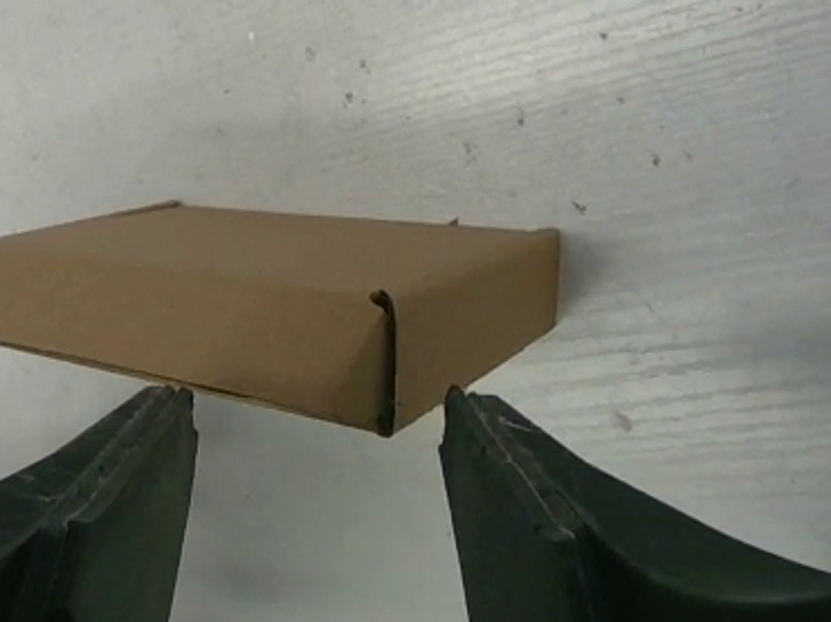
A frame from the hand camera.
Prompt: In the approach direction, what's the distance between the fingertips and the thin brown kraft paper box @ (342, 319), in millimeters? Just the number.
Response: 9

